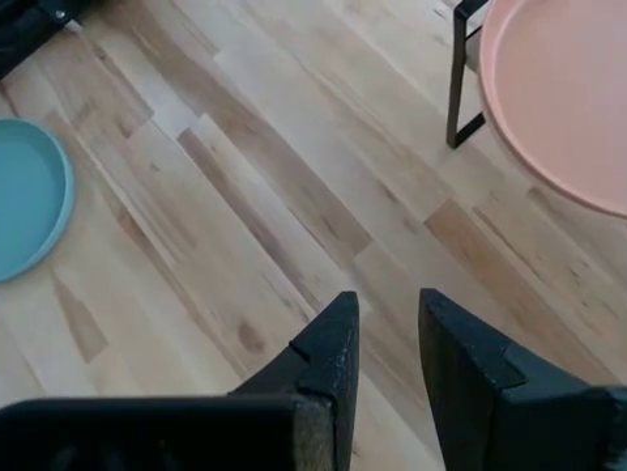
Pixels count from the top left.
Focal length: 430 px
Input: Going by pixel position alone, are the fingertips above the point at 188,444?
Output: Yes.
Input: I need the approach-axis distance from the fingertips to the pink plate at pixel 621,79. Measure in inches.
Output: 7.2 in more.
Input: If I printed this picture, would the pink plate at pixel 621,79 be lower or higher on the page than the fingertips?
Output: In the picture, the pink plate at pixel 621,79 appears higher than the fingertips.
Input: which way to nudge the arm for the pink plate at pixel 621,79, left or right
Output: That's right.
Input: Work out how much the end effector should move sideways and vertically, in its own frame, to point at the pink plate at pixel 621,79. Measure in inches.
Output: It's 6.2 in to the right and 2.2 in up in the gripper's frame.
